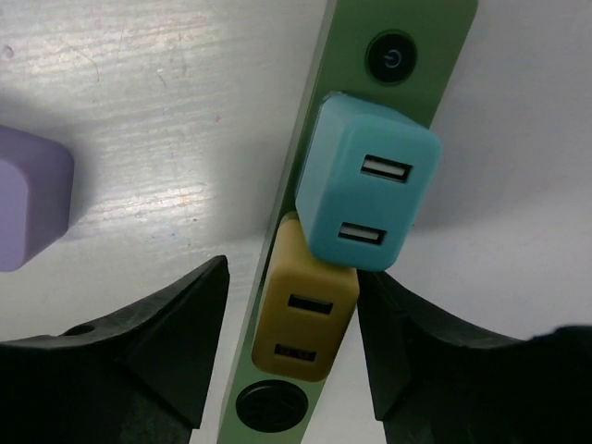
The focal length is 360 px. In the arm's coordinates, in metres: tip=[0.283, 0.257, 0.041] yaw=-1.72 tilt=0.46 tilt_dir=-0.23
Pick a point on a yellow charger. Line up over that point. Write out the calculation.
Yellow charger: at (310, 310)
Spot straight below the gripper: (290, 265)
Gap right in the image ≈ 0.006 m
Gap up in the image ≈ 0.012 m (as if seen from straight overhead; perspective puts the point's pixel below the landing spot)
Image right, in the arm's axes = (cos(yaw), sin(yaw)) = (cos(-1.72), sin(-1.72)) = (-0.149, -0.989)
Image up, in the arm's axes = (-sin(yaw), cos(yaw)) = (0.989, -0.149)
Move = gap right × image right + gap up × image up = 0.006 × (-0.149, -0.989) + 0.012 × (0.989, -0.149) = (0.011, -0.008) m
Goal = tip + move = (0.283, 0.257) + (0.011, -0.008) = (0.294, 0.249) m
Length of the move = √(0.011² + (-0.008)²) = 0.014 m
Already lined up (within 0.02 m)? 0.014 < 0.02, so yes
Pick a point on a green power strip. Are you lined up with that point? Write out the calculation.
Green power strip: at (445, 28)
Spot straight below the gripper: (290, 265)
Gap right in the image ≈ 0.053 m
Gap up in the image ≈ 0.087 m
Image right, in the arm's axes = (cos(yaw), sin(yaw)) = (cos(-1.72), sin(-1.72)) = (-0.149, -0.989)
Image up, in the arm's axes = (-sin(yaw), cos(yaw)) = (0.989, -0.149)
Move = gap right × image right + gap up × image up = 0.053 × (-0.149, -0.989) + 0.087 × (0.989, -0.149) = (0.078, -0.065) m
Goal = tip + move = (0.283, 0.257) + (0.078, -0.065) = (0.361, 0.192) m
Length of the move = √(0.078² + (-0.065)²) = 0.102 m
Lined up (within 0.02 m)? 0.102 ≥ 0.02, so no
